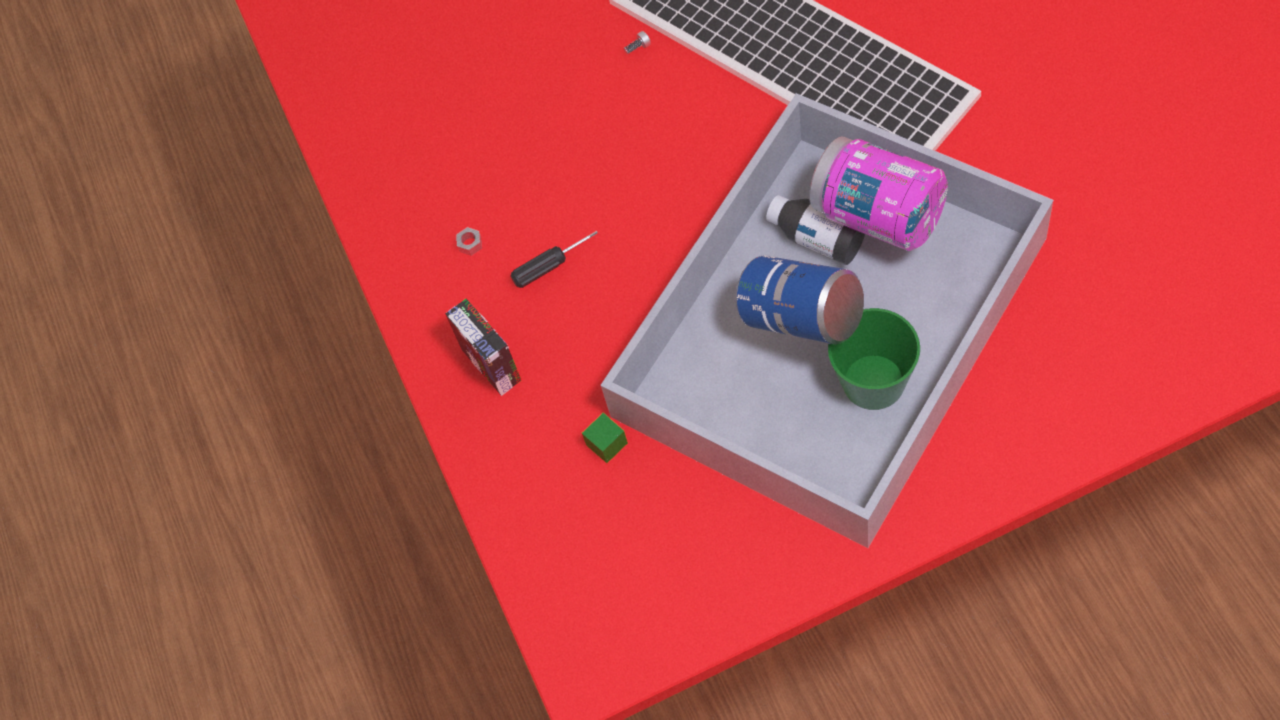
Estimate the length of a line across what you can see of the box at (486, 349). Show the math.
Actual span ≈ 10.7 cm
Edge pixels: (451, 309), (516, 384)
Apparent span = √((516 − 451)² + (384 − 309)²) = 99 px
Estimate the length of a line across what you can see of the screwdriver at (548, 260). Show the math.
Actual span ≈ 10.9 cm
Edge pixels: (513, 281), (597, 232)
Apparent span = √((597 − 513)² + (281 − 232)²) = 97 px
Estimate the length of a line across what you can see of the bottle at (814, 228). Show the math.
Actual span ≈ 10.8 cm
Edge pixels: (771, 202), (856, 254)
Apparent span = √((856 − 771)² + (254 − 202)²) = 100 px
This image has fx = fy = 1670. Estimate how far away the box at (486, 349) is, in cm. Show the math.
Distance = focal length × actual span / apparent span = 1670 × 10.7 / 99 = 180.5 cm
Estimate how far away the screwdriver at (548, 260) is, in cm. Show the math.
Distance = focal length × actual span / apparent span = 1670 × 10.9 / 97 = 187.7 cm
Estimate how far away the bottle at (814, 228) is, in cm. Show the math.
Distance = focal length × actual span / apparent span = 1670 × 10.8 / 100 = 180.4 cm
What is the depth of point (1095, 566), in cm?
236.1
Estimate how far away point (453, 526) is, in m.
2.510
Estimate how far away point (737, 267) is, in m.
1.796
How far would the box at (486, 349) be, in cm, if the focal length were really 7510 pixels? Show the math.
Distance = focal length × actual span / apparent span = 7510 × 10.7 / 99 = 811.7 cm
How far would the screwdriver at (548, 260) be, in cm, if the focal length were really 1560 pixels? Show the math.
Distance = focal length × actual span / apparent span = 1560 × 10.9 / 97 = 175.3 cm
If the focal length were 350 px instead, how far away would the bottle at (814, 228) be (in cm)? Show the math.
Distance = focal length × actual span / apparent span = 350 × 10.8 / 100 = 37.8 cm
